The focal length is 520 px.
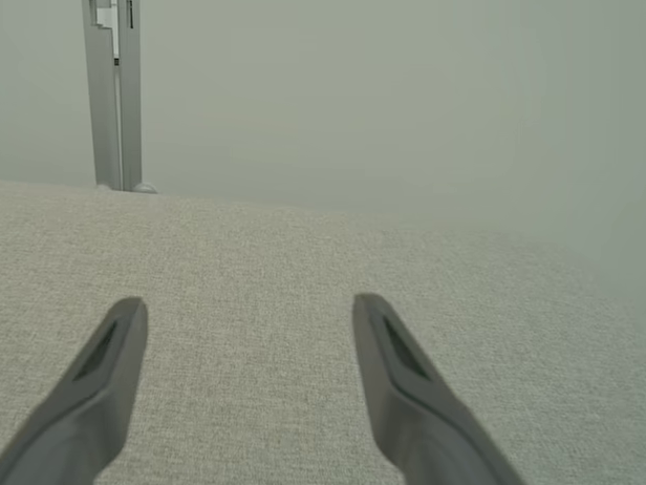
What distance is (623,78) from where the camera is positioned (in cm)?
80.7

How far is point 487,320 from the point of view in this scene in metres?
0.37

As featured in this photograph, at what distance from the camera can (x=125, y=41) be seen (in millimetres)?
692

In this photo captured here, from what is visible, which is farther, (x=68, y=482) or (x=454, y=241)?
(x=454, y=241)

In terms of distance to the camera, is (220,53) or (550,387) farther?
(220,53)

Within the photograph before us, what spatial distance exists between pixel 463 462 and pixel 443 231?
17.11 inches

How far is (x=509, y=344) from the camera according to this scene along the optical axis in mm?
348

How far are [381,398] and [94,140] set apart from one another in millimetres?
769

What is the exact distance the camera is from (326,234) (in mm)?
441

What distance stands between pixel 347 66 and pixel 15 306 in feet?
1.93

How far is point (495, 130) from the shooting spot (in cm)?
82.4

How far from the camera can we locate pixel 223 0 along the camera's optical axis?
27.09 inches

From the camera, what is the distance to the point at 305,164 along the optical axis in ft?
2.66

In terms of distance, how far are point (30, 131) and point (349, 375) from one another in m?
0.67

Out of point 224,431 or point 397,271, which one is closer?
point 224,431

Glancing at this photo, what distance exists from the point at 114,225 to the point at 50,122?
0.44 meters

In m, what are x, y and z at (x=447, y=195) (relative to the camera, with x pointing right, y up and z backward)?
(0.191, 0.072, -0.866)

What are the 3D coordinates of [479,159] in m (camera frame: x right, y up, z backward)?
(0.232, 0.125, -0.842)

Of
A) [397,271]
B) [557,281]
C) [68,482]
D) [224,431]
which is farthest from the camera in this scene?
[557,281]

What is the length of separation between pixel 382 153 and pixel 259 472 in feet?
2.13

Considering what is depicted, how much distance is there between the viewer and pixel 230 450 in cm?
22.8

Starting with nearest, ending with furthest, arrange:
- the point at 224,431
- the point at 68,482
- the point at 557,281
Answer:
1. the point at 68,482
2. the point at 224,431
3. the point at 557,281

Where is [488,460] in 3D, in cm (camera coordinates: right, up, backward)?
(2.2, -2.9, -7.3)
